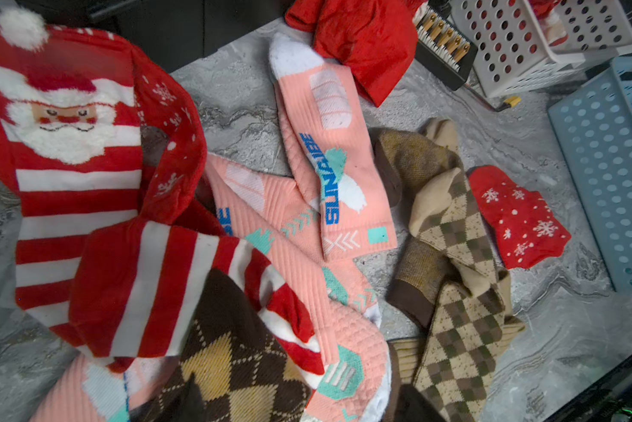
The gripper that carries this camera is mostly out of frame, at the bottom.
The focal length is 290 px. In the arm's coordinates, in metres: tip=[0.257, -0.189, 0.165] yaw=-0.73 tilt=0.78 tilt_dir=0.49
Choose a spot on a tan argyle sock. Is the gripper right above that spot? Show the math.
Tan argyle sock: pixel (254, 389)
Going straight down, the gripper lands at: (255, 365)
Gap right in the picture ≈ 0.001 m
Gap up in the picture ≈ -0.014 m
Picture right, in the arm's axes = (cos(yaw), sin(yaw)) = (cos(-0.73), sin(-0.73)) = (0.745, -0.667)
Picture up, in the arm's axes = (-sin(yaw), cos(yaw)) = (0.667, 0.745)
Move = gap right × picture right + gap up × picture up = 0.001 × (0.745, -0.667) + (-0.014) × (0.667, 0.745) = (-0.009, -0.011) m
Target = tip + move = (0.257, -0.189) + (-0.009, -0.011) = (0.248, -0.200) m
Distance to move = √((-0.009)² + (-0.011)²) = 0.014 m
Lined up (within 0.02 m)? 0.014 < 0.02, so yes
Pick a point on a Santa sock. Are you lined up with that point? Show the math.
Santa sock: pixel (531, 237)
Going straight down, the gripper lands at: (255, 365)
Gap right in the picture ≈ 0.331 m
Gap up in the picture ≈ 0.111 m
Picture right, in the arm's axes = (cos(yaw), sin(yaw)) = (cos(-0.73), sin(-0.73)) = (0.745, -0.667)
Picture up, in the arm's axes = (-sin(yaw), cos(yaw)) = (0.667, 0.745)
Move = gap right × picture right + gap up × picture up = 0.331 × (0.745, -0.667) + 0.111 × (0.667, 0.745) = (0.321, -0.138) m
Target = tip + move = (0.257, -0.189) + (0.321, -0.138) = (0.578, -0.327) m
Distance to move = √(0.321² + (-0.138)²) = 0.349 m
Lined up (within 0.02 m)? 0.349 ≥ 0.02, so no
